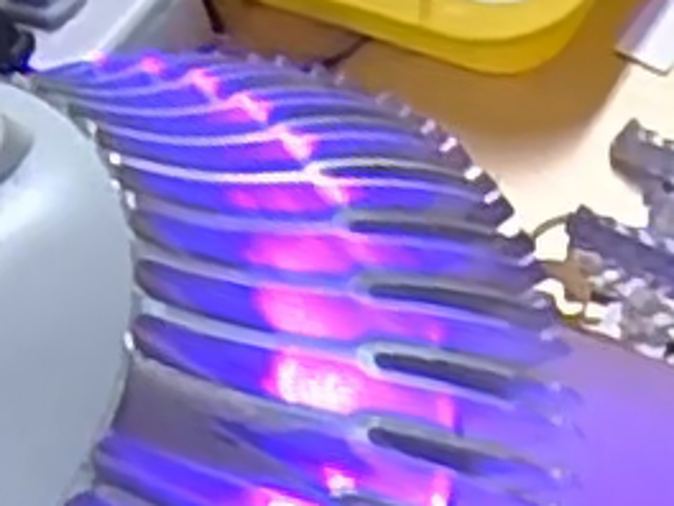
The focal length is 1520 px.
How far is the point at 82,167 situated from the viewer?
12.2 cm

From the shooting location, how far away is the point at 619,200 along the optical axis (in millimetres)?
528

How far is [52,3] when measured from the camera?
1.727 ft

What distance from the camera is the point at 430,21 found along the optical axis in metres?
0.50

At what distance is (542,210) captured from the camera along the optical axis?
535mm

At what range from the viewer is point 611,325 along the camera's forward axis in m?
0.46

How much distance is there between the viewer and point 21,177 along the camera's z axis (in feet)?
0.39
